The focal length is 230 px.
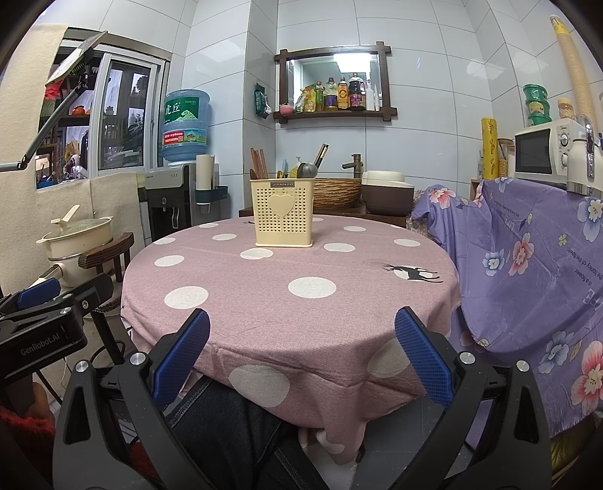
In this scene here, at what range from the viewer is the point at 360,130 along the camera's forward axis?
1.273 meters

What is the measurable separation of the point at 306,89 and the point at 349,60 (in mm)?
376

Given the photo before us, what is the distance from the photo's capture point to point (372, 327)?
0.241 metres

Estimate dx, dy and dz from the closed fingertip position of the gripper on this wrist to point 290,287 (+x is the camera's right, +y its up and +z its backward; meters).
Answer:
(-0.019, -0.029, -0.216)

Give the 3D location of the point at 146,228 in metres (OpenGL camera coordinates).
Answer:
(-0.869, 0.080, -1.085)

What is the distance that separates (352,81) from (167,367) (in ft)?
4.854

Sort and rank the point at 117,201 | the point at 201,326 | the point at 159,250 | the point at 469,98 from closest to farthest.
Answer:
1. the point at 201,326
2. the point at 159,250
3. the point at 117,201
4. the point at 469,98

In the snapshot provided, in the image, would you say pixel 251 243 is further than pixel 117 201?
No

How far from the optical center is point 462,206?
2.615ft

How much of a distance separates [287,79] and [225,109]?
53.3cm

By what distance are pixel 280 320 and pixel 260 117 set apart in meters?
1.294

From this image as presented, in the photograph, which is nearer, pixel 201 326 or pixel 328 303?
pixel 201 326

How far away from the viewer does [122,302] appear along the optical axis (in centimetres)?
29.2

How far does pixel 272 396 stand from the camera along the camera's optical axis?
0.220 m

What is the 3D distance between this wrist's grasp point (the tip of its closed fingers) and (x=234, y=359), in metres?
0.137

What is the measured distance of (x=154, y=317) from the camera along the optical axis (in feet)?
0.803

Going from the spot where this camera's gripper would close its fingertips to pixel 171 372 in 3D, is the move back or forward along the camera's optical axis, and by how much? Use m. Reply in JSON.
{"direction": "back", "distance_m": 0.063}

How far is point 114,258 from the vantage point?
53.2 cm

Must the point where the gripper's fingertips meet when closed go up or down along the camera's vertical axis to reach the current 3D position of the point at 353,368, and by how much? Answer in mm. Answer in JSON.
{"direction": "down", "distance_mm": 98}

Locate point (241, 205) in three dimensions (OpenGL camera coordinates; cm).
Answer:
(-32.4, 20.0, -120.3)

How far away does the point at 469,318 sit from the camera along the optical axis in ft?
2.216

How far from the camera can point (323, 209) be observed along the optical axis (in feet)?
3.496

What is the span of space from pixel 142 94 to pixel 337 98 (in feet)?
3.928

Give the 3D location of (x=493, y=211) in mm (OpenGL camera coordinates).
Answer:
(922, 153, -828)

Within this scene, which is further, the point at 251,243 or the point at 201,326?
the point at 251,243

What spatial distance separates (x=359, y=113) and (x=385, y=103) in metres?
0.180

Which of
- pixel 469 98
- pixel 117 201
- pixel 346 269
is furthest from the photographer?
pixel 469 98
